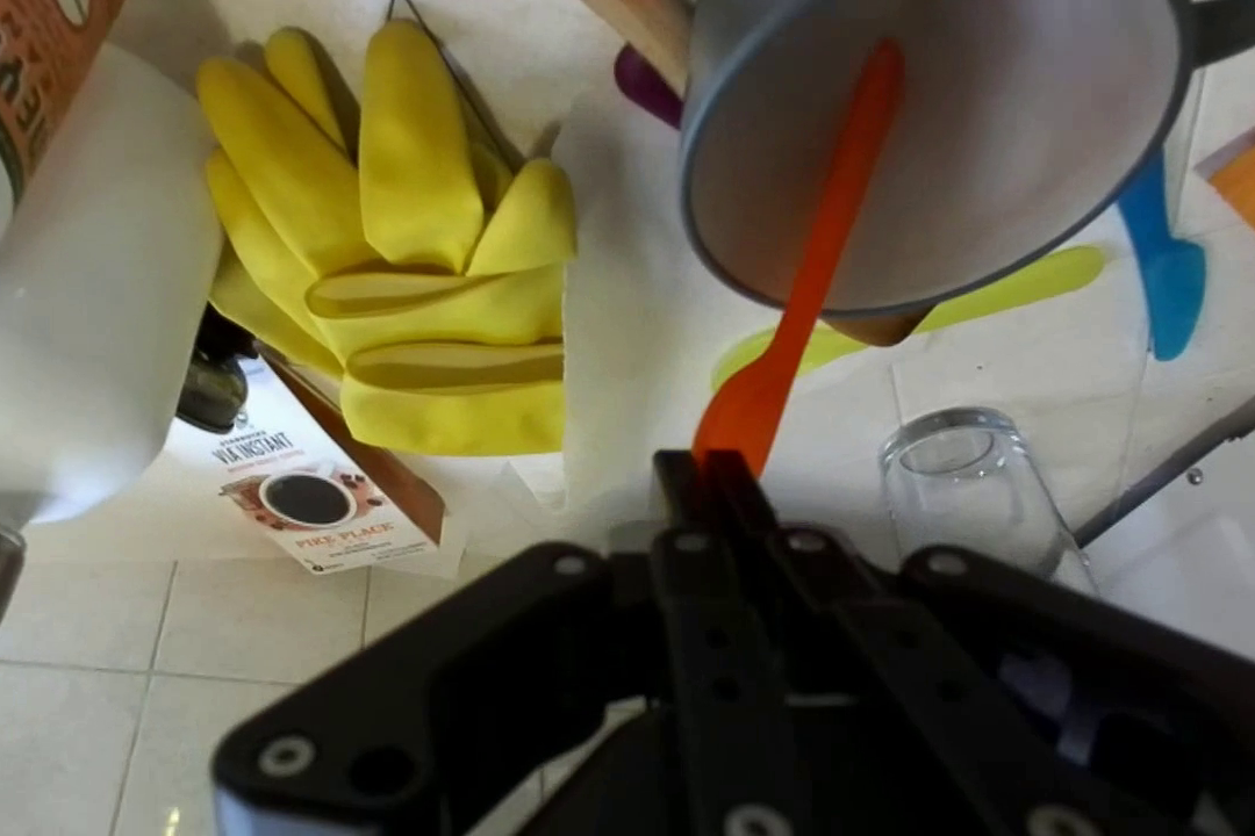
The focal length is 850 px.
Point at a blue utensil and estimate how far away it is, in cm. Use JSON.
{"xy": [1170, 259], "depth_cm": 32.7}
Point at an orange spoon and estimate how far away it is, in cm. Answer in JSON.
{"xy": [743, 416], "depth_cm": 17.0}
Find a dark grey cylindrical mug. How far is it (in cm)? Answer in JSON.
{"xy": [1047, 79], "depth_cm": 17.5}
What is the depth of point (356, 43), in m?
0.255
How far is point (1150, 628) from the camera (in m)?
0.107
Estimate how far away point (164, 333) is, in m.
0.229
